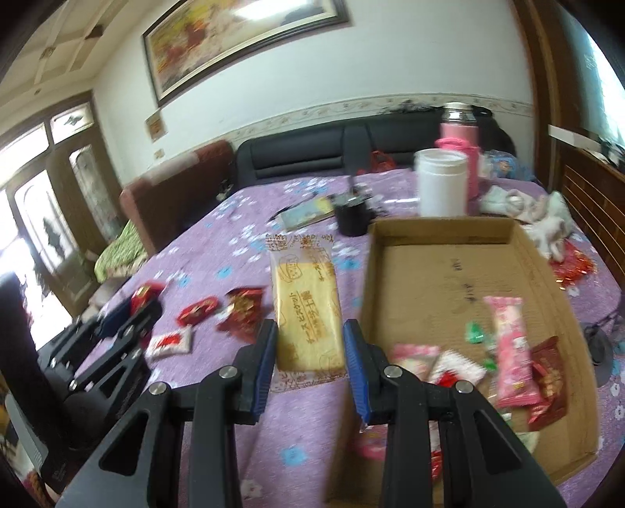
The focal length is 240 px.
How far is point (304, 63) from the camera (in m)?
1.202
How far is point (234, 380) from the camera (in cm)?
7.3
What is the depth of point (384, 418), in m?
0.063
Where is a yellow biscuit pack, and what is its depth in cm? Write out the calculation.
Pixel: (307, 313)
Edges: (275, 312), (340, 308)
Apparent size = sqrt((340 - 275)^2 + (312 - 308)^2) = 65 px
Real size: about 3.5 cm
Distance = focal length * real size / apparent size = 240 * 3.5 / 65 = 12.9 cm
